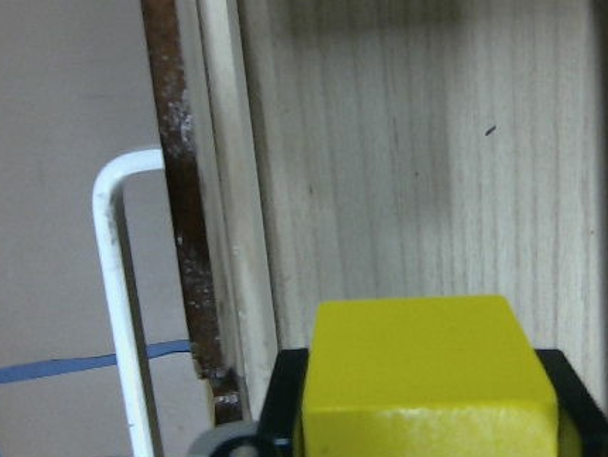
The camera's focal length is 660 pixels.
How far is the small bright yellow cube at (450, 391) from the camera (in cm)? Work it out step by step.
True span ≈ 4.8 cm
Edges: (304, 391), (553, 391)
Span in the image = 553 - 304 = 249 px
Distance from the camera = focal length * true span / span in the image = 660 * 4.8 / 249 = 12.7 cm
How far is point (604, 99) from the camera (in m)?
0.265
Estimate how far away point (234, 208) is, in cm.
21.6
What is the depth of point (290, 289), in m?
0.264
